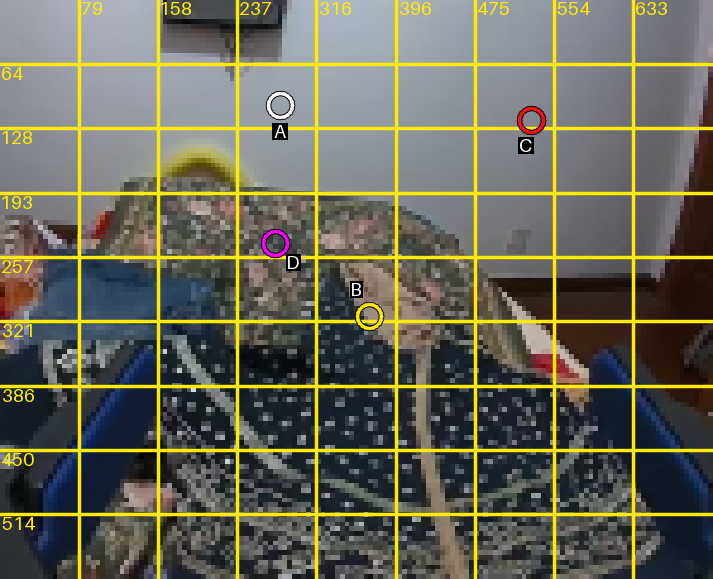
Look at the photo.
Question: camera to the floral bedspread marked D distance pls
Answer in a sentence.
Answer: I'd say 94.8 centimeters.

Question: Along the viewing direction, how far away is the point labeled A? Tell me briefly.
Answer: Somewhere near 160.9 centimeters.

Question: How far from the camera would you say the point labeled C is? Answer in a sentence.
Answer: It's roughly 180.9 centimeters from the lens.

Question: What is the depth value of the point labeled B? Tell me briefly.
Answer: Roughly 71.0 centimeters.

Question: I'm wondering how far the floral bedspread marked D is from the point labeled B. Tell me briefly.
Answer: Straight line: 31.5 centimeters.

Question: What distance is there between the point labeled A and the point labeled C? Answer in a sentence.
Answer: They're about 94.9 centimeters apart.

